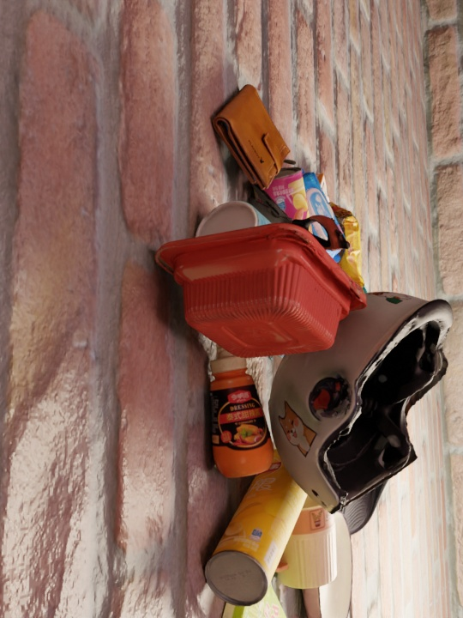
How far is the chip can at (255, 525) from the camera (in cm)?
90.1
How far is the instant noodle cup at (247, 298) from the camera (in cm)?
77.4
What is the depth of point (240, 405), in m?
0.827
